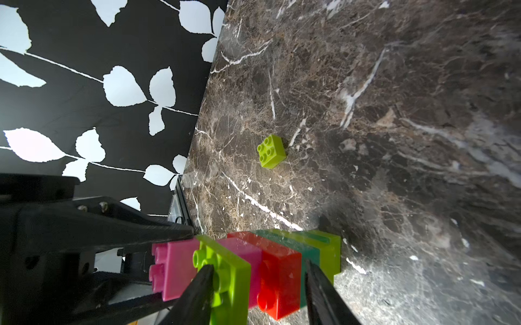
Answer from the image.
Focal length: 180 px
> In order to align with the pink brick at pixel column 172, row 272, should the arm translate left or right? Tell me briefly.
Should be left.
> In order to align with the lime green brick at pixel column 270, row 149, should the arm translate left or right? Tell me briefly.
Should be right.
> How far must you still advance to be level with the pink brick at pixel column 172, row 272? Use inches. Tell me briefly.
0.5 inches in the pointing direction.
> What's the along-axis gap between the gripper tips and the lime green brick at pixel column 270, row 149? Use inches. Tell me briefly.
Something like 6.2 inches.
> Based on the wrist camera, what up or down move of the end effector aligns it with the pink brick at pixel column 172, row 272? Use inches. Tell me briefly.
About 0.7 inches down.
